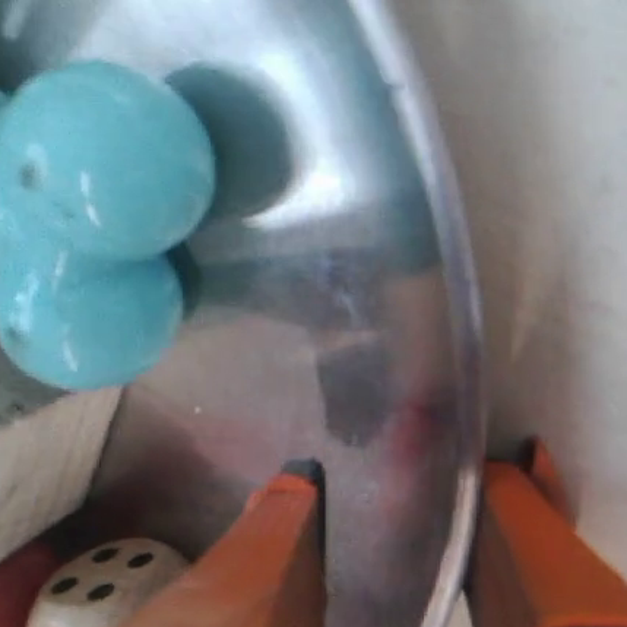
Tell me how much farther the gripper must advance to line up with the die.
0.8 cm
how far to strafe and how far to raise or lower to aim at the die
Left by 5.8 cm, then down by 2.6 cm
